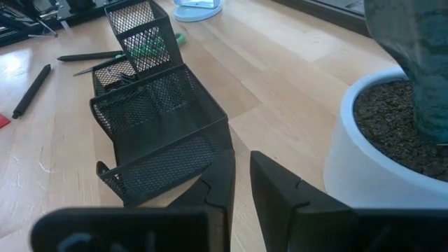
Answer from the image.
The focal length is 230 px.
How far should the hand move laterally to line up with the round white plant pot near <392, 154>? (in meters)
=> Right: 0.075 meters
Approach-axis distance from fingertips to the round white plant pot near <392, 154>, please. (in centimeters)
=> 0.6 centimeters
